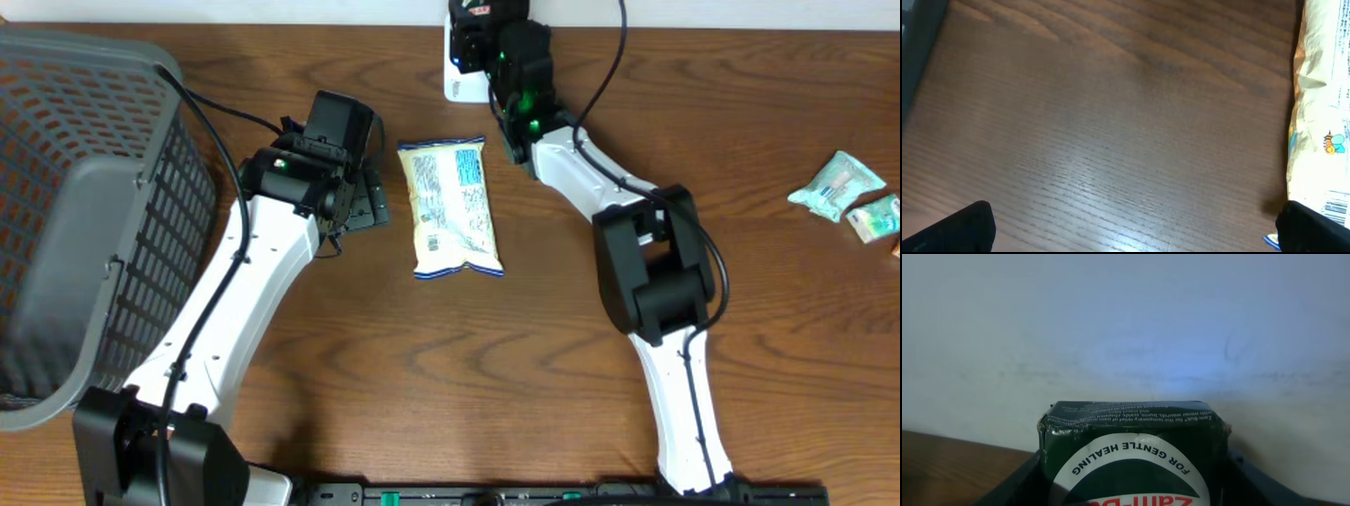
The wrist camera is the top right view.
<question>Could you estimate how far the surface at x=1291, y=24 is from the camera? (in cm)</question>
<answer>Roughly 22.8cm.</answer>
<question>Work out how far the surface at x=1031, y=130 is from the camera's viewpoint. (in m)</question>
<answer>Roughly 0.258m.</answer>
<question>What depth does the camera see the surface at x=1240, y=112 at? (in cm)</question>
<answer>Roughly 23.9cm.</answer>
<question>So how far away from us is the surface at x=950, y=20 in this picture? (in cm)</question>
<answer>Roughly 25.4cm.</answer>
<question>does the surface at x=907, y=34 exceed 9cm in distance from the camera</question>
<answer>Yes.</answer>
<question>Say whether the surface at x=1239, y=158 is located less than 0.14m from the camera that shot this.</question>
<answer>No.</answer>
